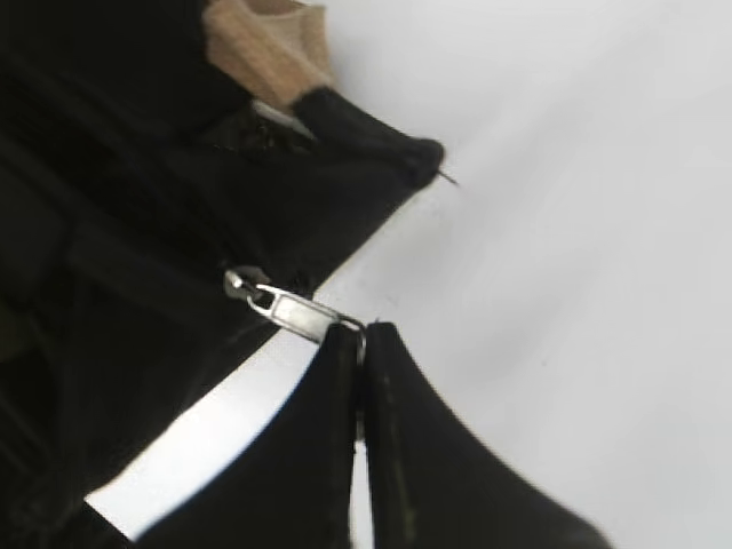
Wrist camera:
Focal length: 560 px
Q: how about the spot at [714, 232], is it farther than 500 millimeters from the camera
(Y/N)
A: N.
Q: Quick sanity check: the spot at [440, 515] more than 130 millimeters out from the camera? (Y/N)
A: N.
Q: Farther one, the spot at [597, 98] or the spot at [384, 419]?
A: spot at [597, 98]
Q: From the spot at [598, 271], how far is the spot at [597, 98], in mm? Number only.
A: 93
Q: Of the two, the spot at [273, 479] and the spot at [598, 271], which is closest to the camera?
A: spot at [273, 479]
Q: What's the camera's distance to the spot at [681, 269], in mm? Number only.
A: 306
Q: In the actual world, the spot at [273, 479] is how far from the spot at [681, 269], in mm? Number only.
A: 299
